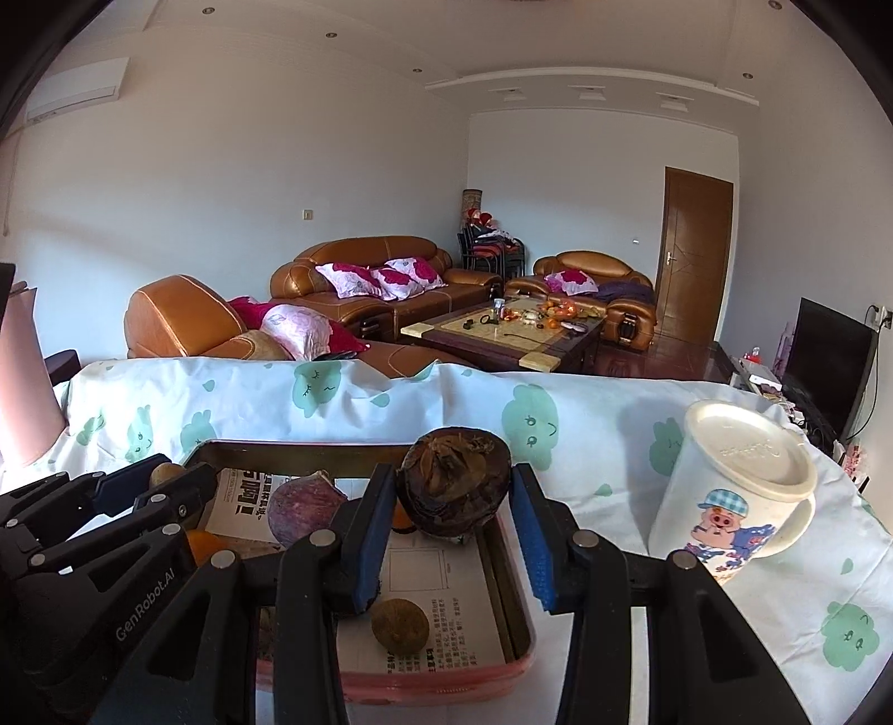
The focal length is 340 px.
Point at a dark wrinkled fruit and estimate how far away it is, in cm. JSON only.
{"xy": [454, 477], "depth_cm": 10.7}
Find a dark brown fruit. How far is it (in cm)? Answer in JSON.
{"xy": [398, 623], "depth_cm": 12.3}
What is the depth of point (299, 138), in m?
2.077
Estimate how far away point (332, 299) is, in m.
2.128
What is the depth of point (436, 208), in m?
3.781
